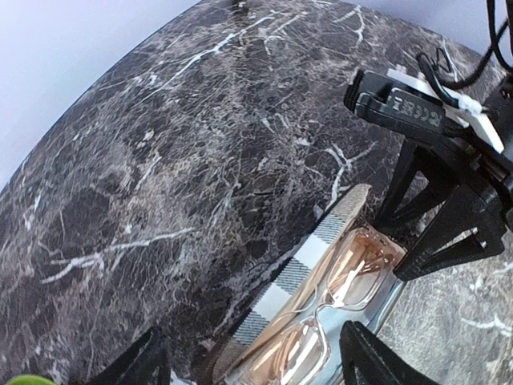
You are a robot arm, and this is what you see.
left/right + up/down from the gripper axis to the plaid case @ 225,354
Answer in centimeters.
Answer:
1.4 cm to the left, 2.8 cm down
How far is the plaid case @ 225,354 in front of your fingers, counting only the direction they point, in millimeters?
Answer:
about 11 mm
